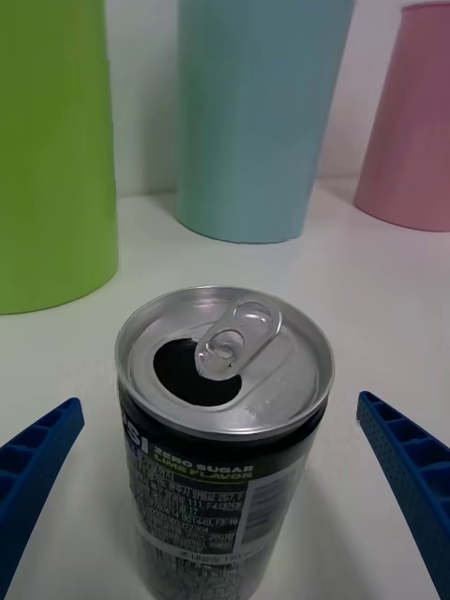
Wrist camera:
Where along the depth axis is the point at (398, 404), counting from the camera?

Around 210mm.

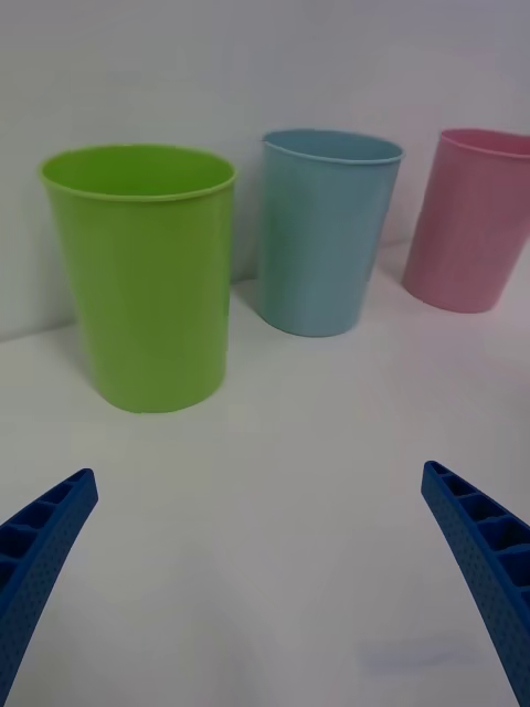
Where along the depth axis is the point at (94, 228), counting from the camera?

Around 321mm.

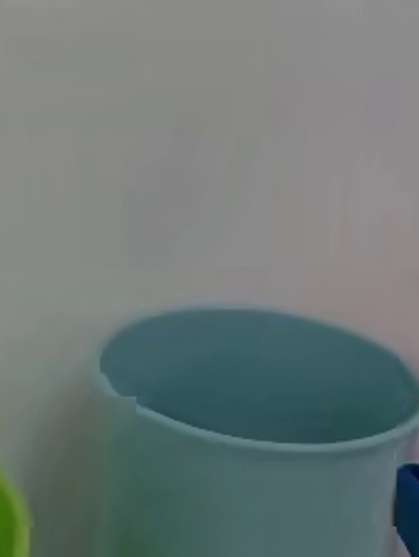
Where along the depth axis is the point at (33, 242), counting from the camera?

Around 434mm.

